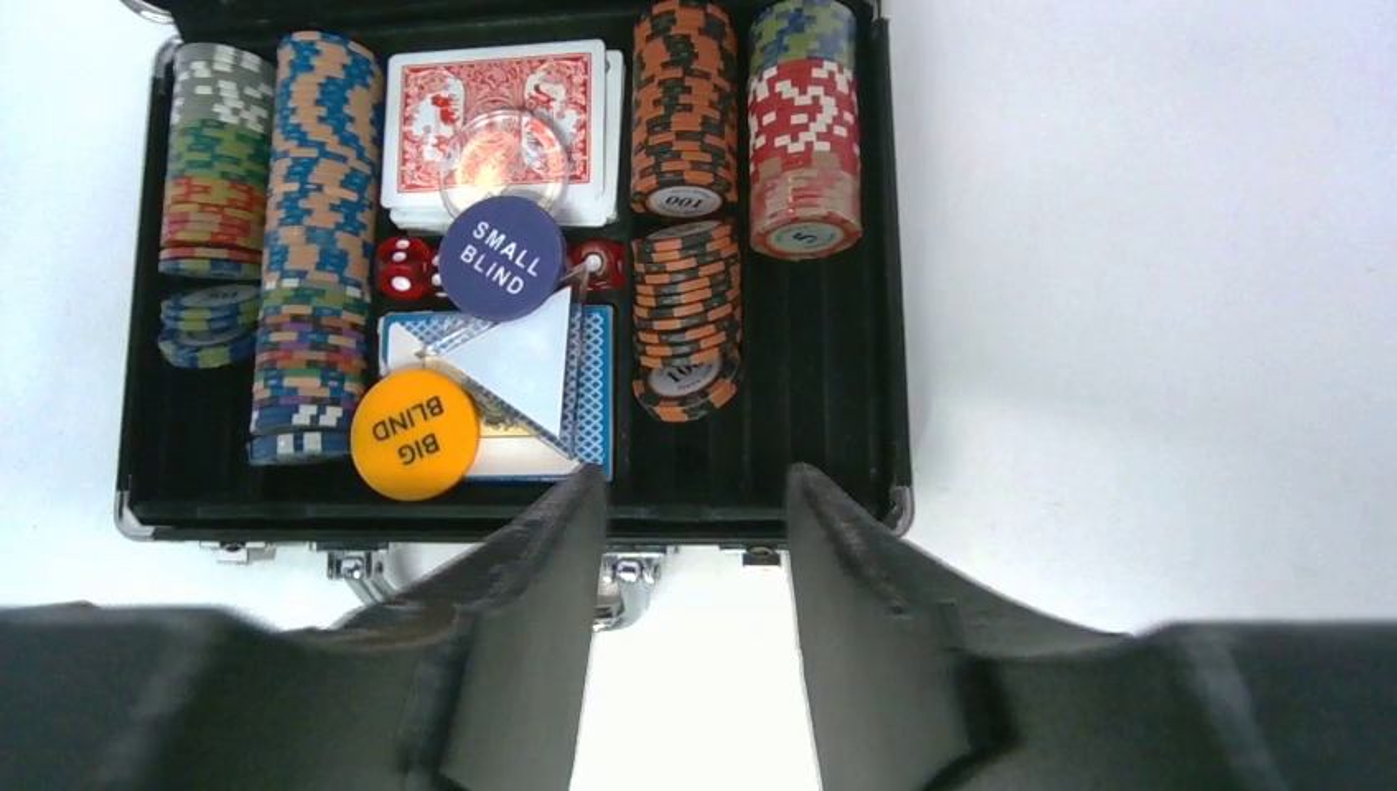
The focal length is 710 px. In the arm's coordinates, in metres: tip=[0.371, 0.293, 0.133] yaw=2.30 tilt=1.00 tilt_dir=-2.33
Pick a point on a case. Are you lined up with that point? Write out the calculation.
Case: at (817, 412)
Spot straight below the gripper: (733, 473)
Error right in the image ~ 0.030 m
Error up in the image ~ 0.022 m
Image right, in the arm's axes = (cos(yaw), sin(yaw)) = (cos(2.30), sin(2.30)) = (-0.666, 0.746)
Image up, in the arm's axes = (-sin(yaw), cos(yaw)) = (-0.746, -0.666)
Move = error right * image right + error up * image up = 0.030 * (-0.666, 0.746) + 0.022 * (-0.746, -0.666) = (-0.036, 0.008) m
Target = tip + move = (0.371, 0.293) + (-0.036, 0.008) = (0.335, 0.301) m
Length of the move = sqrt((-0.036)**2 + 0.008**2) = 0.037 m
Lined up (within 0.02 m)? 0.037 >= 0.02, so no
